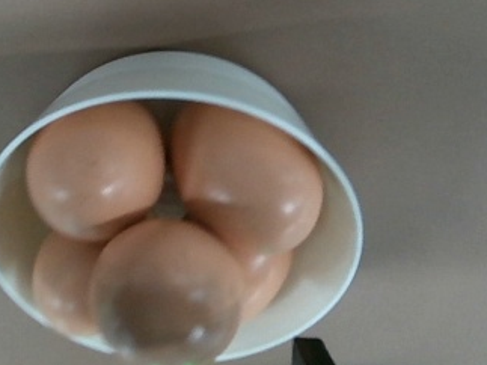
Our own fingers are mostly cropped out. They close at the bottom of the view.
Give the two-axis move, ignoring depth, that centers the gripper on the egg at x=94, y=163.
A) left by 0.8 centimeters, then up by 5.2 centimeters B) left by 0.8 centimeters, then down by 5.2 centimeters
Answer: A) left by 0.8 centimeters, then up by 5.2 centimeters
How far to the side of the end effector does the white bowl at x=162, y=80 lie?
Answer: right by 1.0 centimeters
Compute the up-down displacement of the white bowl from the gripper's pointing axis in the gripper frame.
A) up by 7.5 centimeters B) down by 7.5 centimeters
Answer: A) up by 7.5 centimeters
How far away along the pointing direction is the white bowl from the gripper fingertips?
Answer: 0.6 centimeters
